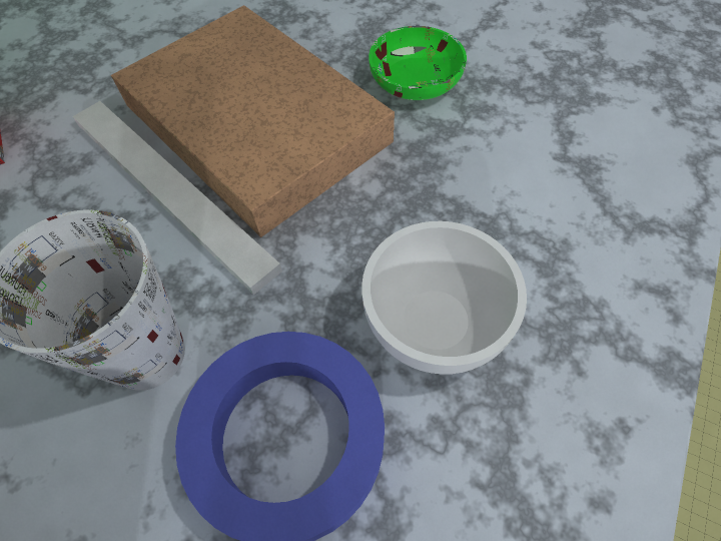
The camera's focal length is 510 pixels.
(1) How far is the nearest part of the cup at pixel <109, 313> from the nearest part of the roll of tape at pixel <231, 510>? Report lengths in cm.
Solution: 2.3
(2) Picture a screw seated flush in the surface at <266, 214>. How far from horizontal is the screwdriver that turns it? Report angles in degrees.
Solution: 0
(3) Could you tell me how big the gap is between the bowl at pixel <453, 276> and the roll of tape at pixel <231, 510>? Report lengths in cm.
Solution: 1.6
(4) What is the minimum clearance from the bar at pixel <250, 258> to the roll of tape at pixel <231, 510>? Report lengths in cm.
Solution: 4.3
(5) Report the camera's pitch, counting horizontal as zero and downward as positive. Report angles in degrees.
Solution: 60
